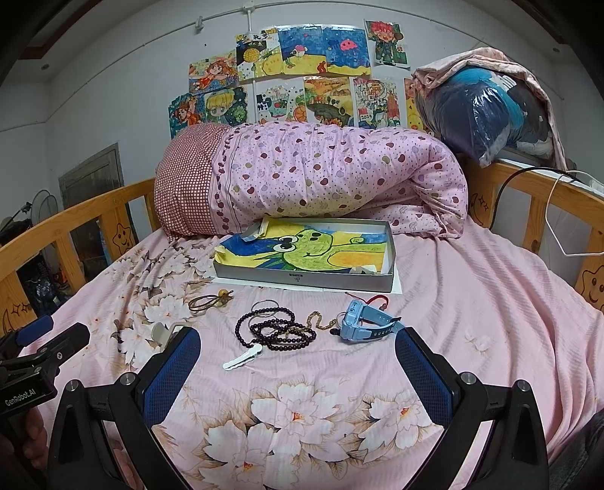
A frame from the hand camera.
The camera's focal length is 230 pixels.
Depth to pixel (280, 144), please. Maybe 59.2 cm.
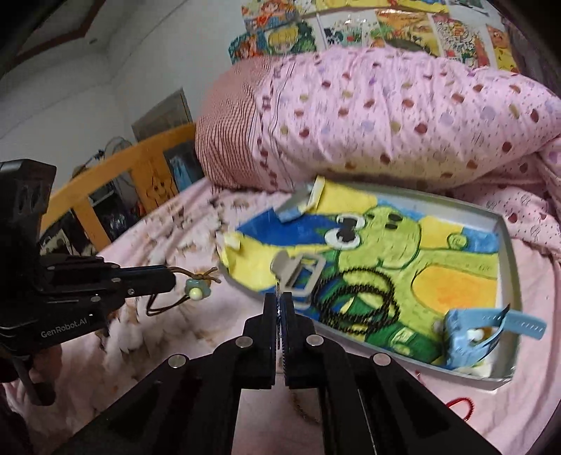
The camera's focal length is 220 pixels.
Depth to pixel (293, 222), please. Maybe 35.2 cm.
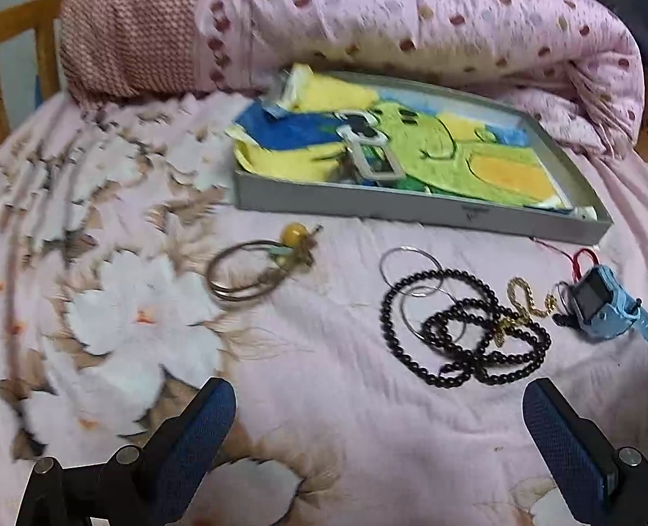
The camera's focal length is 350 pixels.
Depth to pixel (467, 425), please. Maybe 14.9 cm.
